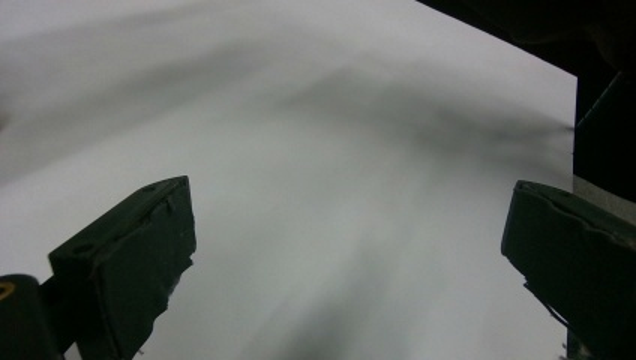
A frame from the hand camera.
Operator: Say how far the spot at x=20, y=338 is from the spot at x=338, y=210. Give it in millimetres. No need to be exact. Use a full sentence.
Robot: Measured point to point, the spot at x=20, y=338 and the spot at x=338, y=210 are 151 mm apart.
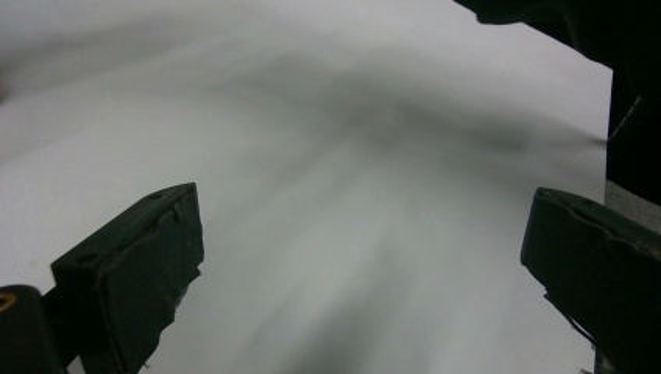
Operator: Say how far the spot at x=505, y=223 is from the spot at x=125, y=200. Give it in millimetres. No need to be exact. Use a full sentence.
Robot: Measured point to point, the spot at x=505, y=223 and the spot at x=125, y=200 are 204 mm apart.
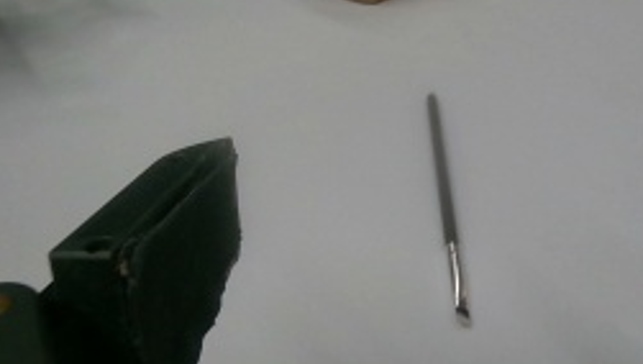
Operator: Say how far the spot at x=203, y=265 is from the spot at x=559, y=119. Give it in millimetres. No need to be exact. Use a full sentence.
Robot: Measured point to point, the spot at x=203, y=265 and the spot at x=559, y=119 are 257 mm apart.
